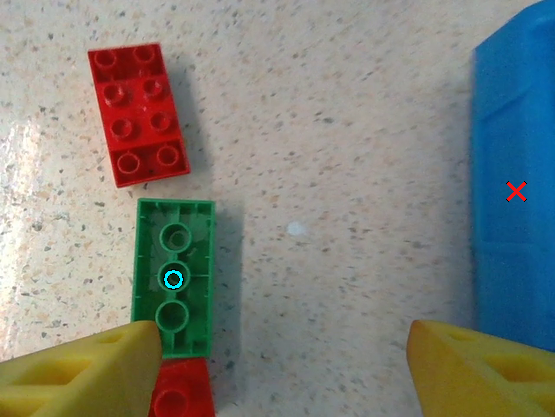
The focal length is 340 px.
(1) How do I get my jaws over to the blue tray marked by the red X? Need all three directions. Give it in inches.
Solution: right: 4.1 / up: 0.5 / forward: 2.8
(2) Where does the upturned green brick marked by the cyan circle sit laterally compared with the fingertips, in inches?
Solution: left: 1.8
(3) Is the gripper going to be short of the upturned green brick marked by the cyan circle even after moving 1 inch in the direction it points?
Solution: yes
